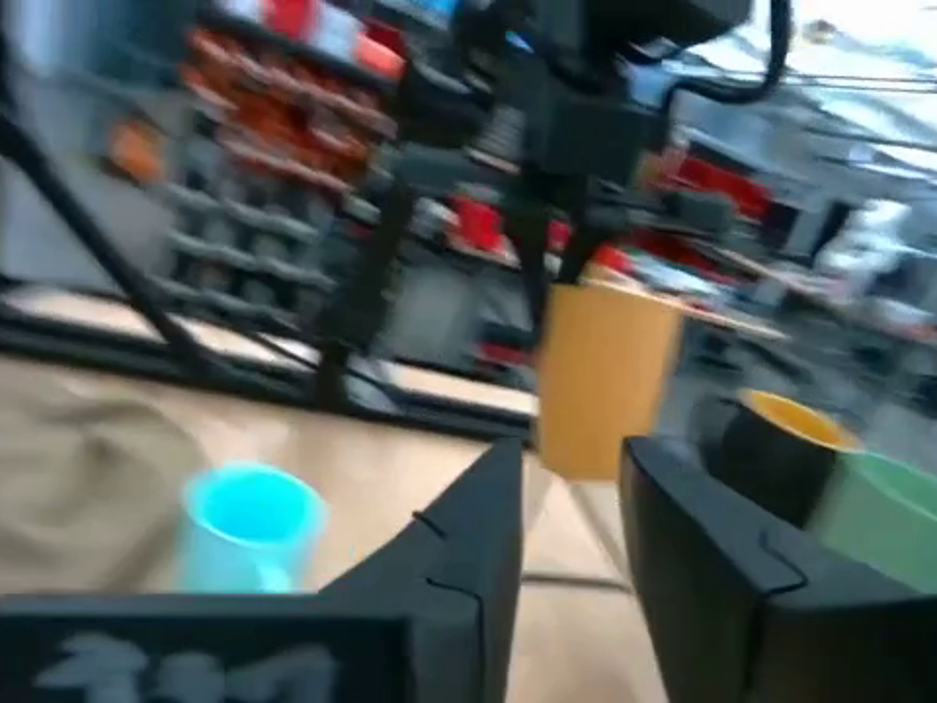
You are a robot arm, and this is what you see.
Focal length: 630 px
Would moving the gripper rightward in the image take it from the blue mug at (256, 514) toward the black mug at (772, 442)?
Yes.
If this photo were flipped top to bottom, would the green cup at (898, 518) appear to the left or right of the blue mug at (256, 514)?
Right.
Would packing the black mug at (772, 442) away shrink the tally of items right of the gripper in the camera's view?
Yes.
